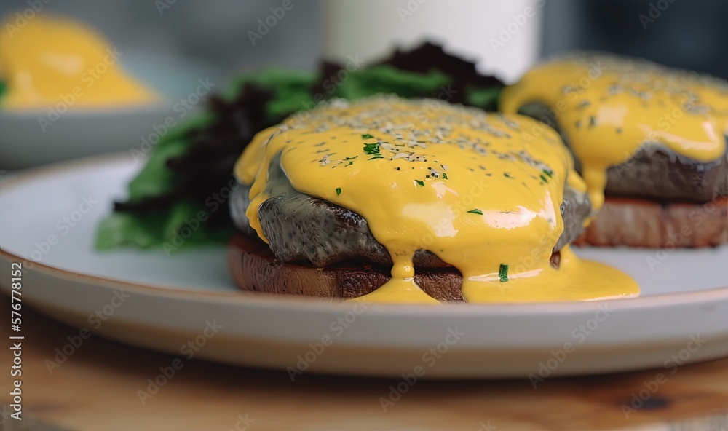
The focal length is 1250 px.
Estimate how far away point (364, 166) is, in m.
0.34
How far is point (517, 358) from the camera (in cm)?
30.3
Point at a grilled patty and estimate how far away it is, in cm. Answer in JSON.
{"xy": [346, 227], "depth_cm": 34.0}
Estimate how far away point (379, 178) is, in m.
0.34
